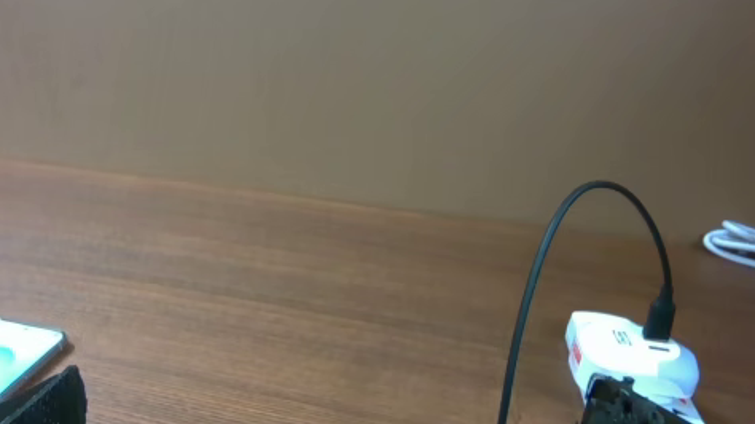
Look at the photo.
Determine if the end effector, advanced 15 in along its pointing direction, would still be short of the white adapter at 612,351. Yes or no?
No.
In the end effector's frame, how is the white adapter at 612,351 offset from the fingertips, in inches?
Right 6.7 in / down 5.6 in / forward 7.3 in.
